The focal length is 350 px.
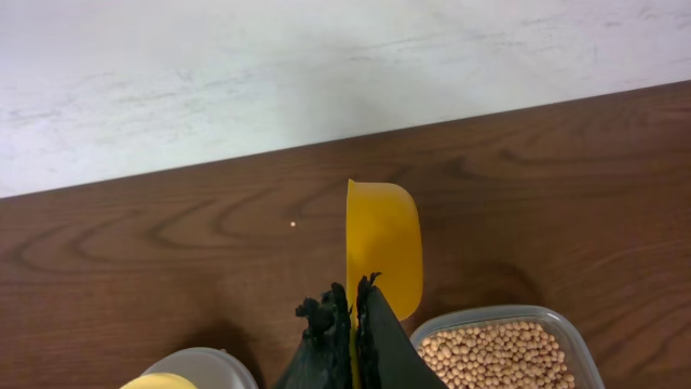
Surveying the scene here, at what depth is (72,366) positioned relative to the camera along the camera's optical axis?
40.4 centimetres

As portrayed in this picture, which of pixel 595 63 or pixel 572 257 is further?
pixel 595 63

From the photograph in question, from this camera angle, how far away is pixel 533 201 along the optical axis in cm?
45.9

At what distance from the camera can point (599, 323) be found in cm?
38.2

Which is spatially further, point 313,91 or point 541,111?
point 541,111

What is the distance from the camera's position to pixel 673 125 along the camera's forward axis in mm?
501

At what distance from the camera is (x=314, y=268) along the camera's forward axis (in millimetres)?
436

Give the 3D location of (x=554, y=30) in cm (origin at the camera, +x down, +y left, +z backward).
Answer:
(-19.3, -25.4, -41.6)

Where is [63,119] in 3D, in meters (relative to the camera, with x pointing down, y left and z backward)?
(-0.087, 0.333, -0.414)

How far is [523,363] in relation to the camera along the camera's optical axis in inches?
12.80

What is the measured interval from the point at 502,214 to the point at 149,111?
0.461m

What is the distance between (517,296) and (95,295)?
519 mm

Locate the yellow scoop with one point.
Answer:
(382, 254)

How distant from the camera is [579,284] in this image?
1.324 ft

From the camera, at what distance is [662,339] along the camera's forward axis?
0.370 m

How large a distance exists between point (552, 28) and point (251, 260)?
46.4cm

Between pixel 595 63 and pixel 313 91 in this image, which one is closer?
pixel 313 91

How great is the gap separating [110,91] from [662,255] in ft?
2.194
